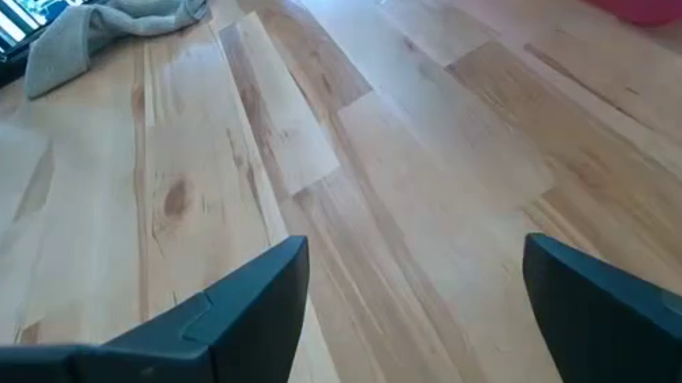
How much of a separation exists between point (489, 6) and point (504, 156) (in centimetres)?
14.5

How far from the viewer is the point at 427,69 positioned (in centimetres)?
28.5

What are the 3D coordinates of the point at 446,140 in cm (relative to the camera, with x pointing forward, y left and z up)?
(24.0, -5.9, 2.8)

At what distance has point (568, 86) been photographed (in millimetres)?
226

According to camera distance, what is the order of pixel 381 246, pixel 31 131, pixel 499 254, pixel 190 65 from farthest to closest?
pixel 31 131
pixel 190 65
pixel 381 246
pixel 499 254

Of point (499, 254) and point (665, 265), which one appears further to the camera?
point (499, 254)

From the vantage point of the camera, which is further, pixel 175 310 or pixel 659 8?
pixel 659 8

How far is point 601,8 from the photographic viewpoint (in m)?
0.252

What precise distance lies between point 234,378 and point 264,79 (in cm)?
32.5

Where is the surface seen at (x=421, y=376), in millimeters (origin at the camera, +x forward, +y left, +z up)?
(169, -31, -71)

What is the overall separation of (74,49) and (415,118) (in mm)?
463

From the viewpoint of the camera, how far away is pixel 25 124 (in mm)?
517

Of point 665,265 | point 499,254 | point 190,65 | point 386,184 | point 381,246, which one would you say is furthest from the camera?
point 190,65

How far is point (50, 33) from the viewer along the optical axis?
1.726 ft

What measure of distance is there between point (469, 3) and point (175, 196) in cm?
25.1

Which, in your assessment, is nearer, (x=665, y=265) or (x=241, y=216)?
(x=665, y=265)

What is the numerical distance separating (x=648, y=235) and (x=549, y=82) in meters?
0.106

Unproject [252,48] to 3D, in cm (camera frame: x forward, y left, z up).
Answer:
(41.2, 8.1, 13.3)

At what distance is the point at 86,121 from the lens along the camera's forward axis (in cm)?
45.6

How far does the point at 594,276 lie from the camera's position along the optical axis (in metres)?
0.077

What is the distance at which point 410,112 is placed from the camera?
26.7 cm

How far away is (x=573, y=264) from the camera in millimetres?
83

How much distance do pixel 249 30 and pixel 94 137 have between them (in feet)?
0.577
